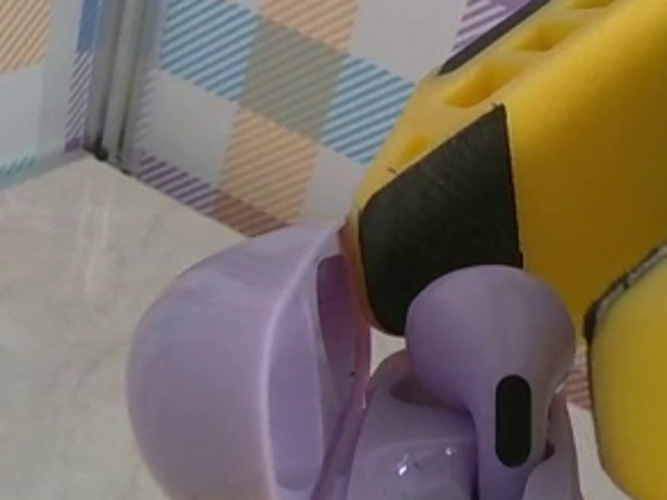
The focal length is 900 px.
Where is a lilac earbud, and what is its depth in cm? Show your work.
Location: (492, 334)
Edges: (457, 273), (543, 449)
Apparent size = √((543 - 457)² + (449 - 273)²) = 196 px
Actual size ≈ 1.7 cm
Depth = focal length · actual size / apparent size = 900 · 1.7 / 196 = 7.8 cm
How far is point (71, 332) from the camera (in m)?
0.60
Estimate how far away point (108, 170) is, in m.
0.80
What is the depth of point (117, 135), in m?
0.85
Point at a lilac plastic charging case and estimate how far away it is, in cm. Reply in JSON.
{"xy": [252, 350], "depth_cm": 7.2}
